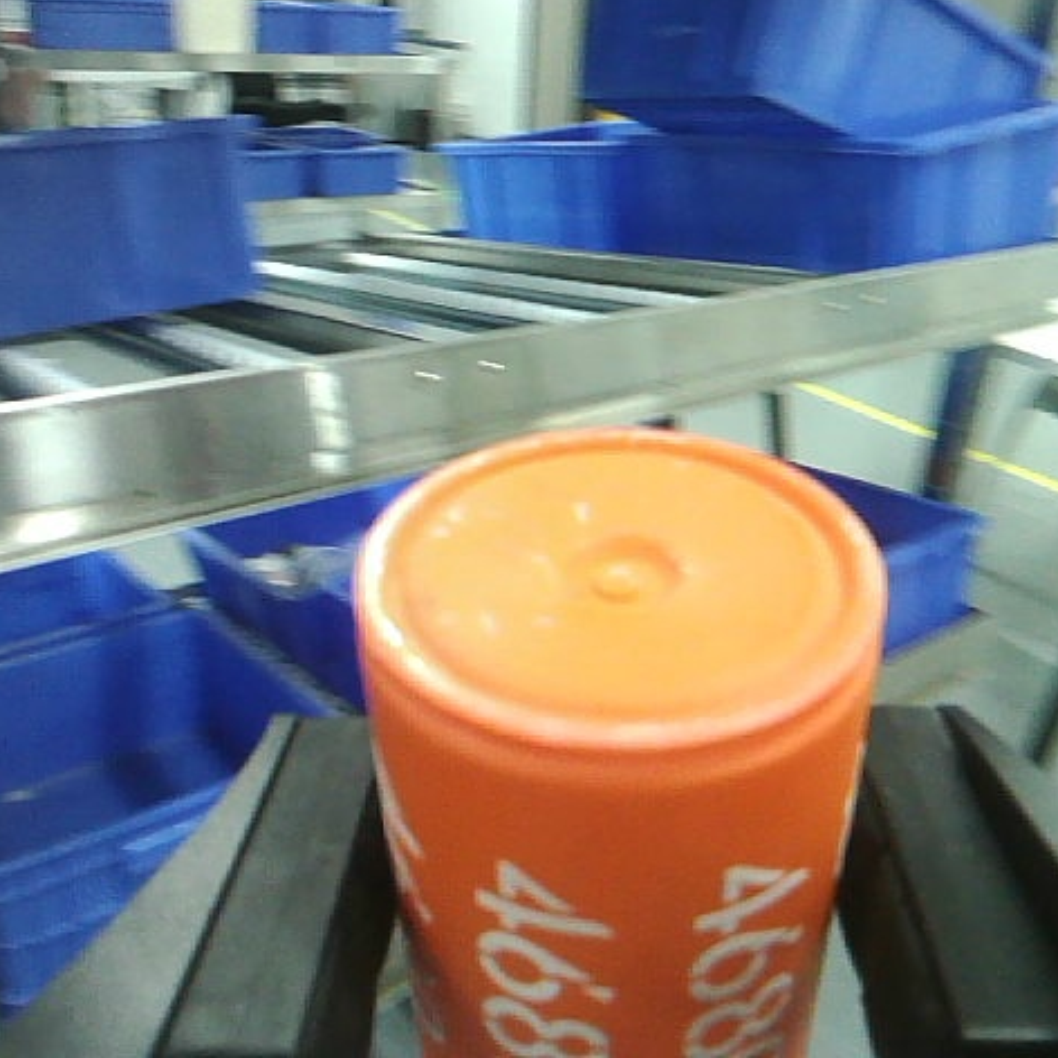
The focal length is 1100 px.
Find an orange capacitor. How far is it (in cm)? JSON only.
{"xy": [622, 747], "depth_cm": 7.7}
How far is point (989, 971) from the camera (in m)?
0.081
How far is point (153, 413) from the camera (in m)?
0.742
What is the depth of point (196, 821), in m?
0.992
